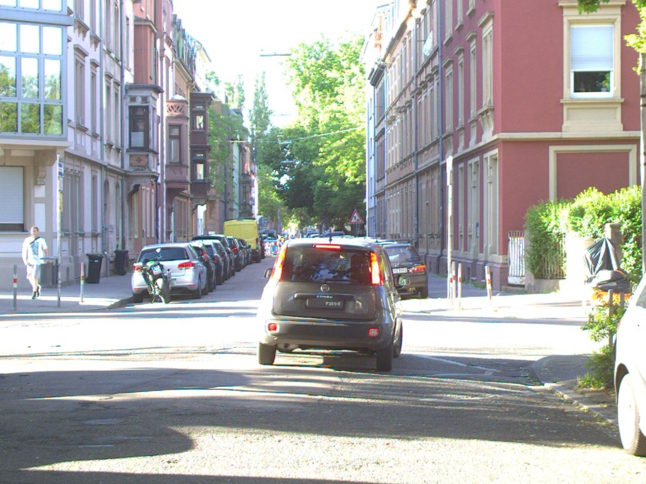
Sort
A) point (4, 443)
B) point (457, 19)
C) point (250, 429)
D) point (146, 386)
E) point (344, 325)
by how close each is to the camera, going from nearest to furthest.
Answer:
1. point (4, 443)
2. point (250, 429)
3. point (146, 386)
4. point (344, 325)
5. point (457, 19)

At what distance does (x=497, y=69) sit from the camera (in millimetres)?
46383

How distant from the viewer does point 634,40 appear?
4192cm

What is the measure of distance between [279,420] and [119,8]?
46.9 m

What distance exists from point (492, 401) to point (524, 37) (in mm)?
26921

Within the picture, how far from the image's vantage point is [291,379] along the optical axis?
1762 centimetres

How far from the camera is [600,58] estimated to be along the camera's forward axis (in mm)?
42241

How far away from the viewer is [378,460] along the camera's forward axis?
11.5 meters

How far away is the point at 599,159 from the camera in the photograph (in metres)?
42.2

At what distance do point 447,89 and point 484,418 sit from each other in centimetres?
5041

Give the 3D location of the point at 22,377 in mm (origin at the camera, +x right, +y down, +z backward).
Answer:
(-3323, 1491, -18465)

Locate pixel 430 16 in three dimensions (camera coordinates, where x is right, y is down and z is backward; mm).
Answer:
(4635, -9642, -71511)

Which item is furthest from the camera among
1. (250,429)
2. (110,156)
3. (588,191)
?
(110,156)

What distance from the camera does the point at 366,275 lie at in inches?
755

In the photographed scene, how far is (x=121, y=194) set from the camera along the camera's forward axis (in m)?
60.3

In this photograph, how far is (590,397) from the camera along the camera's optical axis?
16989mm

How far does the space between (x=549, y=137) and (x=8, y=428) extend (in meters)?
30.3

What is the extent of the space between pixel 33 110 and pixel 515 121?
1271cm

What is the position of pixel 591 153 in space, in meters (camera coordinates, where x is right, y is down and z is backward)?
(6.84, -2.23, -42.21)

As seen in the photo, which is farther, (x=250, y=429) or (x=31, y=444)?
(x=250, y=429)

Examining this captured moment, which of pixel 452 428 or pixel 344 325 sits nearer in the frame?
pixel 452 428

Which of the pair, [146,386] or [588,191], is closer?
[146,386]

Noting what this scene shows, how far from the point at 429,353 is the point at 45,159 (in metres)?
25.3
